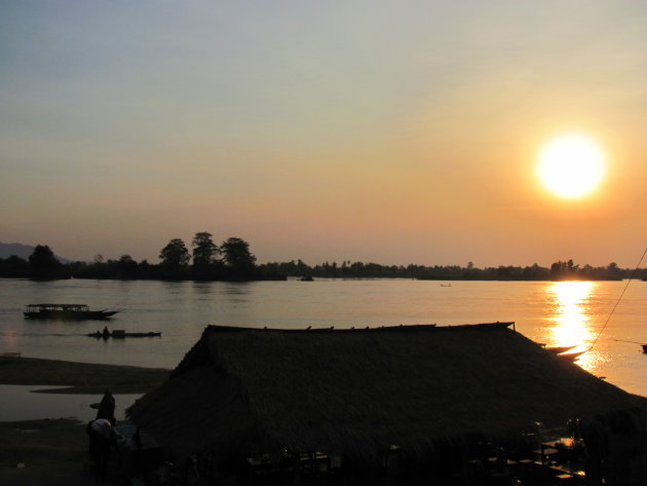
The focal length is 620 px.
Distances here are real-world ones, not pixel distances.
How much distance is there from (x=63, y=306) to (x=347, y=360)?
54.9 meters

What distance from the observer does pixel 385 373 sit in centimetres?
1001

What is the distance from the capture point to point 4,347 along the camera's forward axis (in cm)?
3906

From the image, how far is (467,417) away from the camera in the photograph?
9.22 m

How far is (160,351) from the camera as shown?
37312mm

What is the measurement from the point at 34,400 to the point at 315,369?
15776mm

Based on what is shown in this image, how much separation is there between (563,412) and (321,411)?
4053 millimetres

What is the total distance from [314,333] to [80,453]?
21.4ft

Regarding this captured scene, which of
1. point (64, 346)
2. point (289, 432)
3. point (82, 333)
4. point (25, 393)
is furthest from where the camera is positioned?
point (82, 333)

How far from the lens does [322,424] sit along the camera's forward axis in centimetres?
842

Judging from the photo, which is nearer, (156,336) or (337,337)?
(337,337)

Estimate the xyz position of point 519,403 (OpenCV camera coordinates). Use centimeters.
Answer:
(314, 257, 991)

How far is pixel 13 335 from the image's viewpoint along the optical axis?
151ft

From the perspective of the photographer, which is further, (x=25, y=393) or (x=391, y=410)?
(x=25, y=393)

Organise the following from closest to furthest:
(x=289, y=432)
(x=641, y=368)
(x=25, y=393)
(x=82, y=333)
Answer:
1. (x=289, y=432)
2. (x=25, y=393)
3. (x=641, y=368)
4. (x=82, y=333)

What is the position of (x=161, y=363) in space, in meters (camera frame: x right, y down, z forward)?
(-8.54, 6.34, 32.62)

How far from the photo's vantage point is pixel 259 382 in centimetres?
896

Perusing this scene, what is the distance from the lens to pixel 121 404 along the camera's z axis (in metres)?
20.3

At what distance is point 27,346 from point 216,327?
3434 centimetres

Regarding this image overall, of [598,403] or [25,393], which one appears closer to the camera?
[598,403]

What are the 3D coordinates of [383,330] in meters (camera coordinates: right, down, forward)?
(1.10, 1.60, 11.35)

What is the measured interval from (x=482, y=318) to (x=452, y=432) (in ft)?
198

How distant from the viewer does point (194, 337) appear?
44625mm
